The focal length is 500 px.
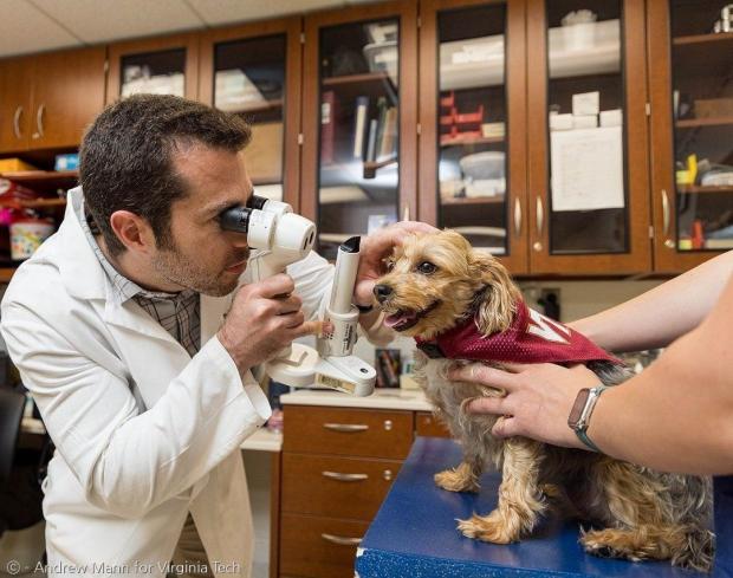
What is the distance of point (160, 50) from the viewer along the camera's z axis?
8.09ft

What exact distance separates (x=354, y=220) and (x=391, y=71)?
694 millimetres

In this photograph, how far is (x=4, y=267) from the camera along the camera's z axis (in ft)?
8.55

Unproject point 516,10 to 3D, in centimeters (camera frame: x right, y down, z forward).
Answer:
(63, -117, 210)

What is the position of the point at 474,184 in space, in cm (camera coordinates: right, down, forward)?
(47, -45, 218)

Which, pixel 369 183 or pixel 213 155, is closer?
pixel 213 155

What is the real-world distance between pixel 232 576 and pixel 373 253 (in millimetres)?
788

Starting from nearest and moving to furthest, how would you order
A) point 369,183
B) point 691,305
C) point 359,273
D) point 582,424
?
point 582,424
point 691,305
point 359,273
point 369,183

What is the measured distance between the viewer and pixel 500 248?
2.11 metres

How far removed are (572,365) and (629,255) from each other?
4.59ft

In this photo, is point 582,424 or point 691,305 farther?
point 691,305

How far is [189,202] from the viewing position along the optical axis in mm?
894

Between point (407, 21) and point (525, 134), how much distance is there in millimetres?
738

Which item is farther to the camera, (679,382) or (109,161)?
(109,161)

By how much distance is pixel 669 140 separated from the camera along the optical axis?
6.34 feet

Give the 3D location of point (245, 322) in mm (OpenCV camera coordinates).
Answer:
(-210, 57, 863)

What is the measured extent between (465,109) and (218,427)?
183 cm

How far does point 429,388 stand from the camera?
91 cm

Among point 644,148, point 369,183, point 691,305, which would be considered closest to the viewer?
point 691,305

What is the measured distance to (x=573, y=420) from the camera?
0.63m

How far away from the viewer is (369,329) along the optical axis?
1167mm

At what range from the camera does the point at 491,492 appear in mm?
898

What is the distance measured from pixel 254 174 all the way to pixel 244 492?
61.3 inches
